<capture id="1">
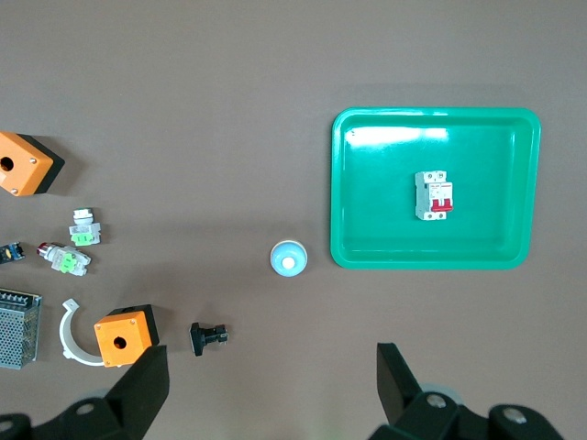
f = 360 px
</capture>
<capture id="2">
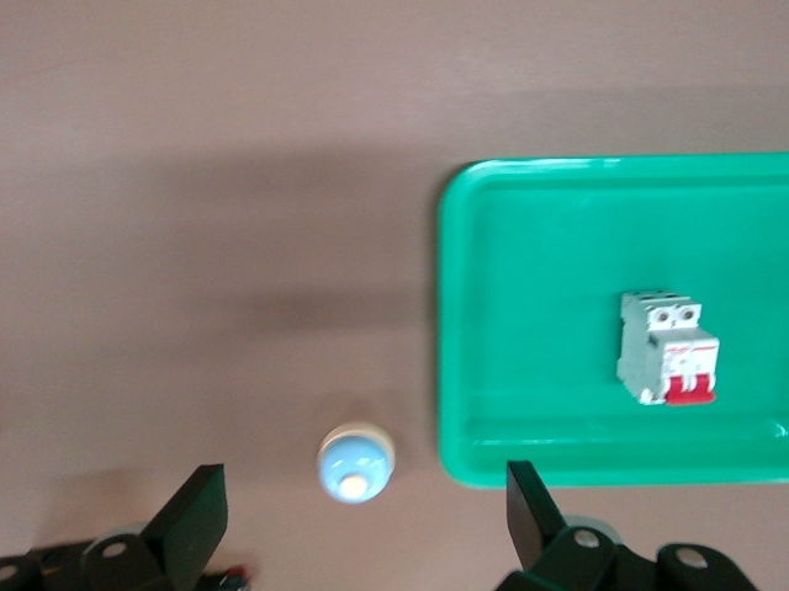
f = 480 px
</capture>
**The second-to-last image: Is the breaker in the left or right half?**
right

